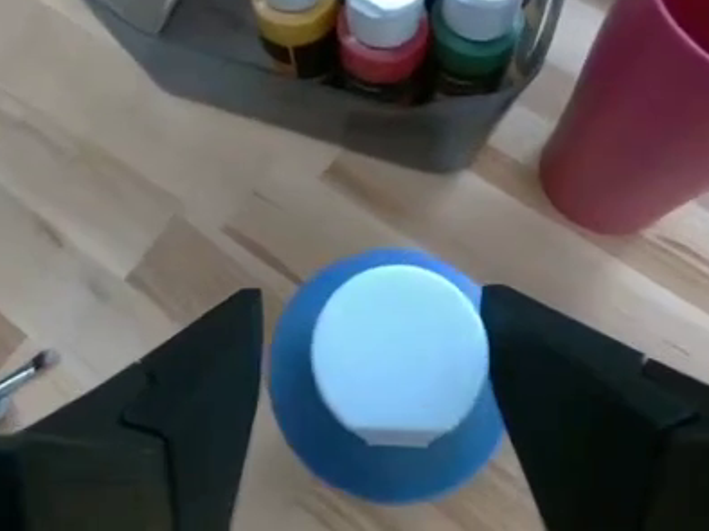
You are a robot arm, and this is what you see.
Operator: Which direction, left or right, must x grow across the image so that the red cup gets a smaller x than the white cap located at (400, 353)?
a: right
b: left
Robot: b
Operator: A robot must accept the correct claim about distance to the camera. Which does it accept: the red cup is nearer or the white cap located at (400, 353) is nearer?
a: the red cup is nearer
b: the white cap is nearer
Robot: b
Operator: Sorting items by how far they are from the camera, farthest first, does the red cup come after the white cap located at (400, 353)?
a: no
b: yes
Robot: a
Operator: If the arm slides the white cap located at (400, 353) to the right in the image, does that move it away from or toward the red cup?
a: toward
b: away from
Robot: a
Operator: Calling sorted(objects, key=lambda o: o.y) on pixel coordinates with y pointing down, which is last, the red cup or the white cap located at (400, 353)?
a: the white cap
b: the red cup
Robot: a
